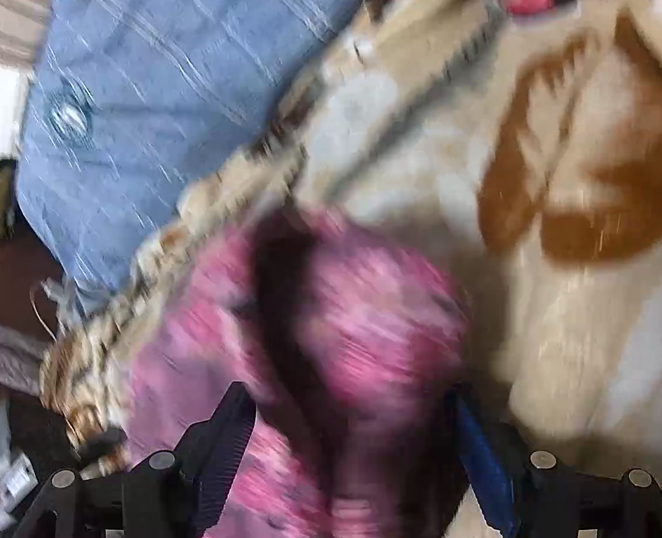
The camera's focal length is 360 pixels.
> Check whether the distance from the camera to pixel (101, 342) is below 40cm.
no
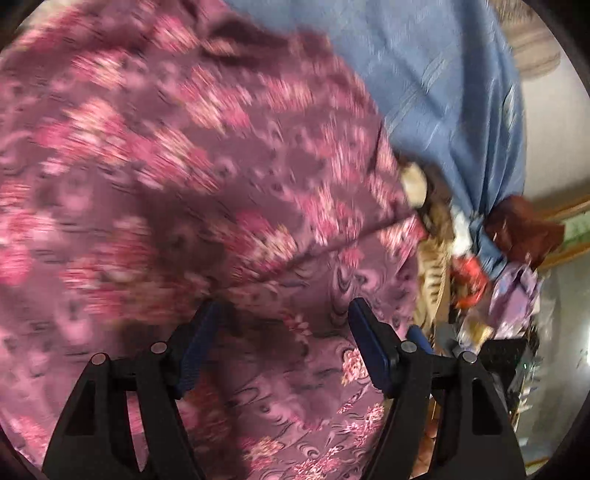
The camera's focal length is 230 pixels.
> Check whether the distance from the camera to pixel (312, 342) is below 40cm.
yes
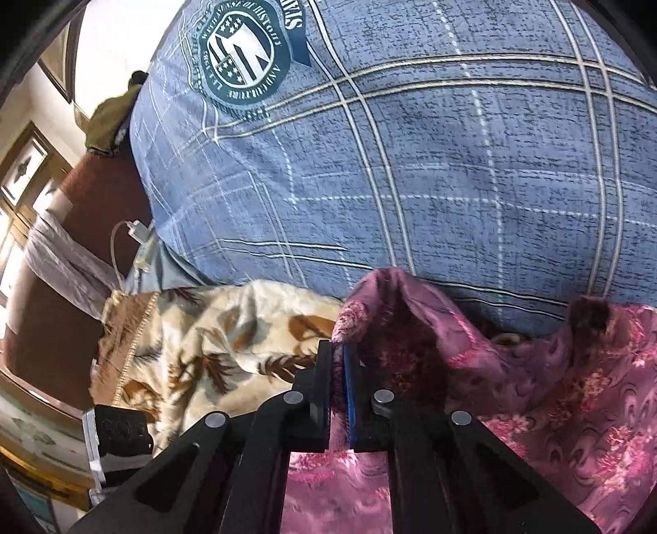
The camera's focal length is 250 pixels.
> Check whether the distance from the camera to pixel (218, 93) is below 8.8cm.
no
